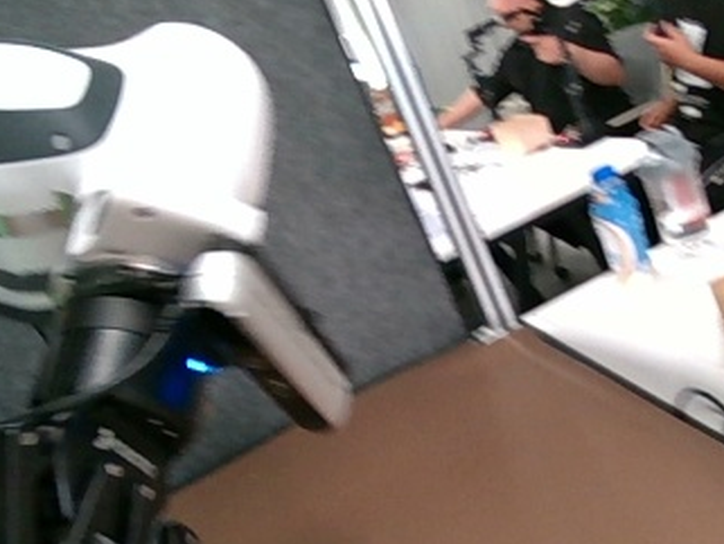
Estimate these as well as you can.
(1) How far into the scene is the spot at <337, 32>, counting from the camera (feet)?
Solution: 4.6 feet
(2) Is the spot at <325, 542> or the spot at <316, 371> the nearer one?
Solution: The spot at <316, 371>
(3) Need depth of the spot at <585, 98> from the camera. Answer in feet.
Solution: 8.5 feet
(4) Say the depth of the spot at <477, 344>. Answer in feet.
Solution: 4.6 feet
(5) Would you say the spot at <411, 409> lies more than 2.3 feet from where the camera is?
Solution: Yes
(6) Tell me the distance from the viewpoint to the spot at <574, 344>. Answer in feet.
Solution: 4.1 feet
(7) The spot at <411, 409> and the spot at <325, 542>: distance (feet)?
Solution: 1.0 feet
